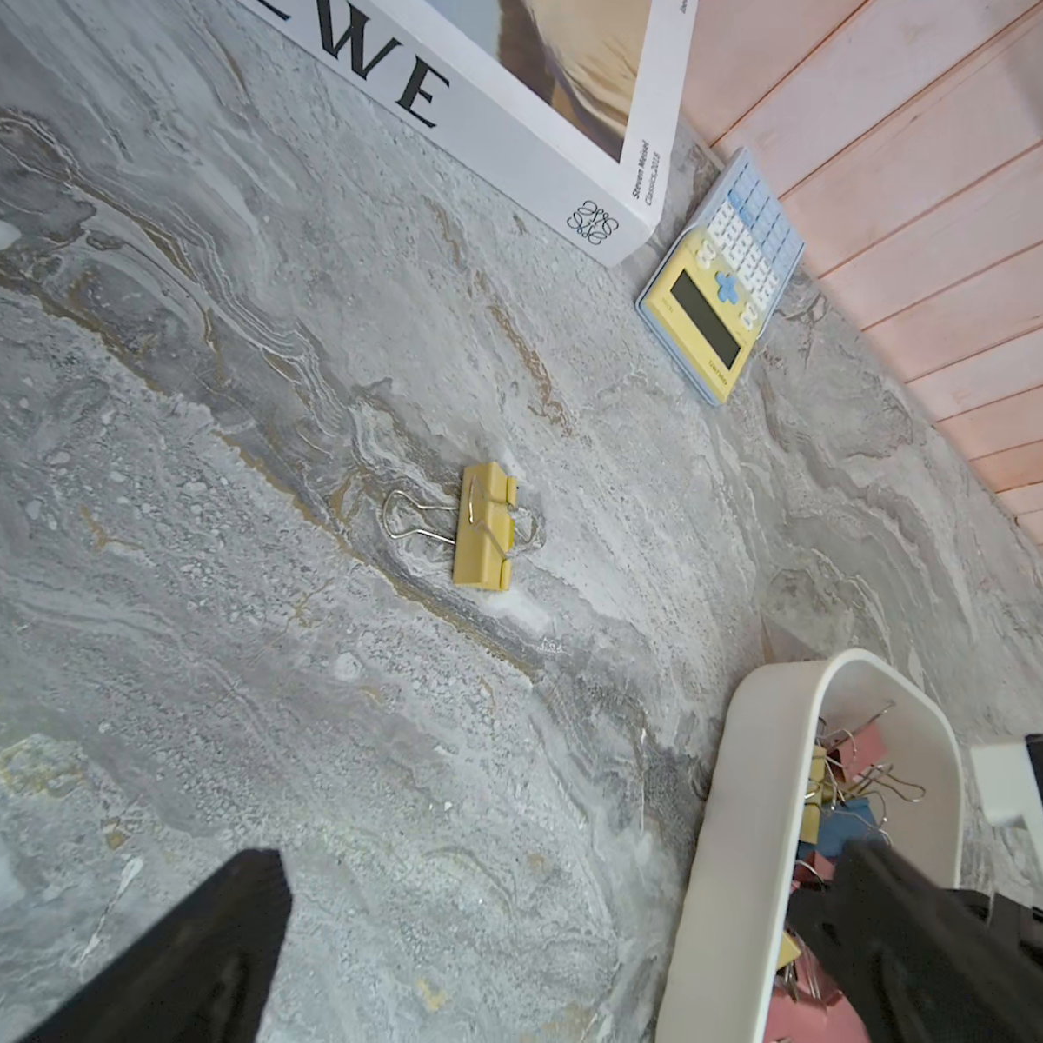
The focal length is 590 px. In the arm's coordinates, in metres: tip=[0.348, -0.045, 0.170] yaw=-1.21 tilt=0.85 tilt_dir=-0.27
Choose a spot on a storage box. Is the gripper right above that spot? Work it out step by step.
Storage box: pixel (542, 89)
Where the gripper would land: (332, 744)
Error right in the picture ~ 0.061 m
Error up in the picture ~ 0.264 m
Picture right, in the arm's axes = (cos(yaw), sin(yaw)) = (cos(-1.21), sin(-1.21)) = (0.353, -0.936)
Picture up, in the arm's axes = (-sin(yaw), cos(yaw)) = (0.936, 0.353)
Move = error right * picture right + error up * picture up = 0.061 * (0.353, -0.936) + 0.264 * (0.936, 0.353) = (0.269, 0.036) m
Target = tip + move = (0.348, -0.045) + (0.269, 0.036) = (0.617, -0.009) m
Distance to move = sqrt(0.269**2 + 0.036**2) = 0.271 m
Lined up (within 0.02 m)? 0.271 >= 0.02, so no
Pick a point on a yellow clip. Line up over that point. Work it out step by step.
Yellow clip: pixel (490, 487)
Where the gripper would land: (332, 744)
Error right in the picture ~ 0.053 m
Error up in the picture ~ 0.097 m
Picture right, in the arm's axes = (cos(yaw), sin(yaw)) = (cos(-1.21), sin(-1.21)) = (0.353, -0.936)
Picture up, in the arm's axes = (-sin(yaw), cos(yaw)) = (0.936, 0.353)
Move = error right * picture right + error up * picture up = 0.053 * (0.353, -0.936) + 0.097 * (0.936, 0.353) = (0.110, -0.015) m
Target = tip + move = (0.348, -0.045) + (0.110, -0.015) = (0.458, -0.060) m
Distance to move = sqrt(0.110**2 + (-0.015)**2) = 0.111 m
Lined up before moving (within 0.02 m)? 0.111 >= 0.02, so no
